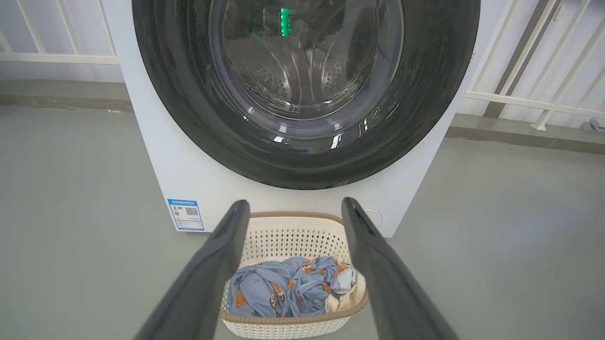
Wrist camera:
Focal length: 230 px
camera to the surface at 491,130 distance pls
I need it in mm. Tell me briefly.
The surface at 491,130 is at a depth of 1249 millimetres.
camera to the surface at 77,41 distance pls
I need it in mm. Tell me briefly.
The surface at 77,41 is at a depth of 1037 millimetres.
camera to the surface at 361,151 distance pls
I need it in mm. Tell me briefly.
The surface at 361,151 is at a depth of 421 millimetres.
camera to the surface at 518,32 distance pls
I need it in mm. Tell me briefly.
The surface at 518,32 is at a depth of 1098 millimetres.
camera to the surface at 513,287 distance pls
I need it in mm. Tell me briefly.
The surface at 513,287 is at a depth of 553 millimetres.
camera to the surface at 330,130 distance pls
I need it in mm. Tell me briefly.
The surface at 330,130 is at a depth of 449 millimetres.
